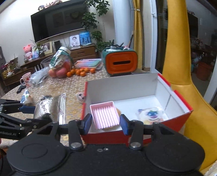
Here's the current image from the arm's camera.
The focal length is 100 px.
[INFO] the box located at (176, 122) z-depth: 18.9 centimetres
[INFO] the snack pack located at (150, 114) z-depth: 27.3 centimetres
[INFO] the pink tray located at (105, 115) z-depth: 14.8 centimetres
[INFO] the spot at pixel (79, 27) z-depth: 157.8 centimetres
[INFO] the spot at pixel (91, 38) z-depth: 175.2 centimetres
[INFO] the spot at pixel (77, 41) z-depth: 177.8 centimetres
